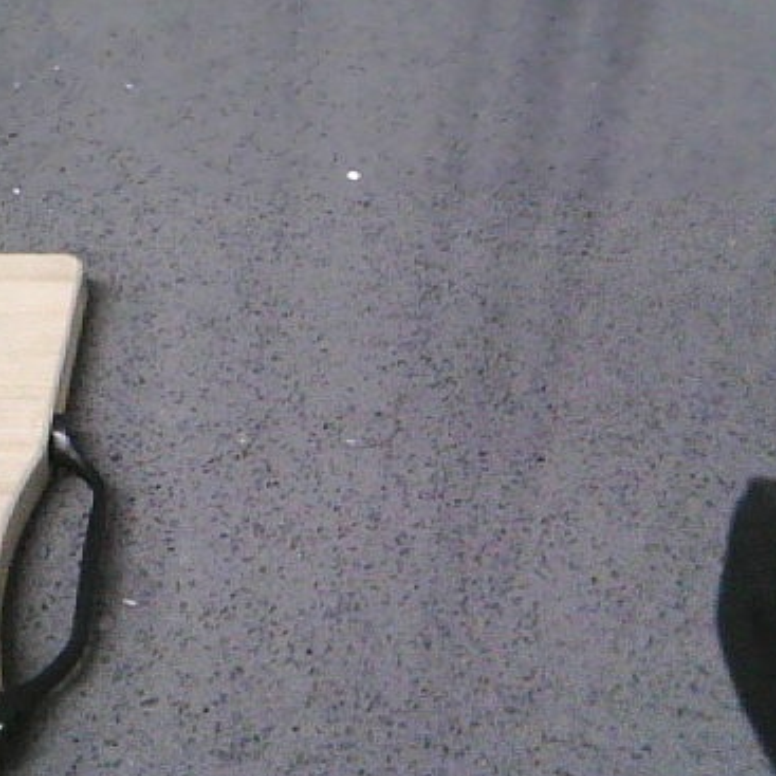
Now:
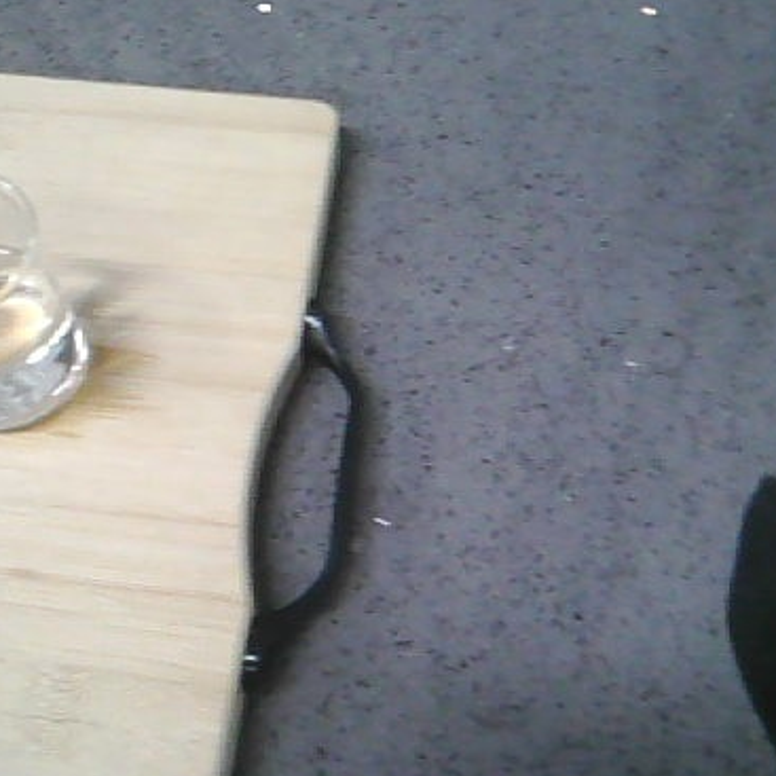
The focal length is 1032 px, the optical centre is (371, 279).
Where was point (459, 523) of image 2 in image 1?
[200, 591]
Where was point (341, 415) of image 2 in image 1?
[87, 514]
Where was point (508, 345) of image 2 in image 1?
[243, 438]
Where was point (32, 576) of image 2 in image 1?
out of view
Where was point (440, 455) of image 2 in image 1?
[182, 536]
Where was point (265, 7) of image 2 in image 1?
[17, 191]
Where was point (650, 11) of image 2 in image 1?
[354, 176]
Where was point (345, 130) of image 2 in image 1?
[92, 279]
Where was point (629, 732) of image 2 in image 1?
[357, 743]
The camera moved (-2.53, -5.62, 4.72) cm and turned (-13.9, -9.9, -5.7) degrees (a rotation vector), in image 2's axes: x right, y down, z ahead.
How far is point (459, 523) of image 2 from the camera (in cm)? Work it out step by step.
In image 1: (200, 591)
Lens distortion: small
Corrected for the turn = (200, 591) rotated by (13.9, 9.9, 5.7) degrees = (367, 320)
Disparity in y = 320 - 523 = -203 px
Pixels from centre = 320 - 279 = 41 px
Depth = (focal length × move down - pixels from centre × move ahead) / disparity = (1032 × (-5.62) - 41 × 4.72) / (-203) = (-5799.84 - 193.52) / (-203) = -5993.36 / (-203) = 29.5 cm
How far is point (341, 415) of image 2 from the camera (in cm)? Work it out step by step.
In image 1: (87, 514)
Lens distortion: small
Corrected for the turn = (87, 514) rotated by (13.9, 9.9, 5.7) degrees = (268, 237)
Disparity in y = 237 - 415 = -178 px
Pixels from centre = 237 - 279 = -42 px
Depth = (focal length × move down - pixels from centre × move ahead) / disparity = (1032 × (-5.62) - (-42) × 4.72) / (-178) = (-5799.84 - (-198.24)) / (-178) = -5601.6 / (-178) = 31.5 cm
